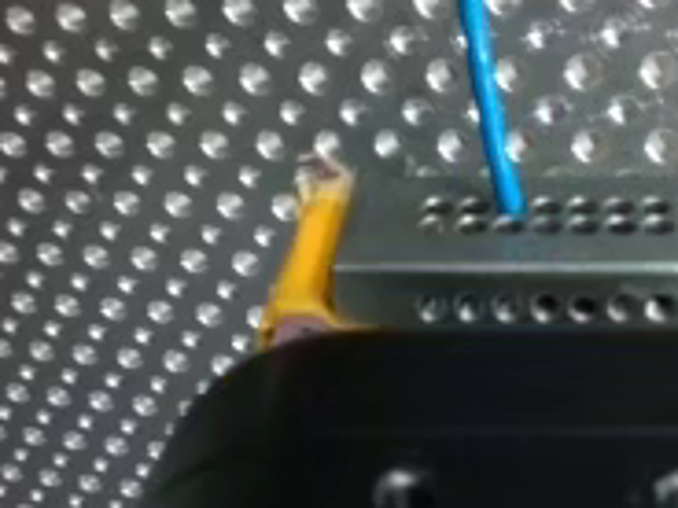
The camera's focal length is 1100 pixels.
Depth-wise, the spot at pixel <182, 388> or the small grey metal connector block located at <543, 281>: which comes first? the small grey metal connector block located at <543, 281>
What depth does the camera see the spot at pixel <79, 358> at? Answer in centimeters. around 42.5 centimeters
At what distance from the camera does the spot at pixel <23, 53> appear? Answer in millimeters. around 370 millimeters
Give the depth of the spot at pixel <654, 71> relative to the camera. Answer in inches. around 10.8 inches
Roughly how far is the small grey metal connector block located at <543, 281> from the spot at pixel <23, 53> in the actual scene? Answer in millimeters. around 286 millimeters
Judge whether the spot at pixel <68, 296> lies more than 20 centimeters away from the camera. yes
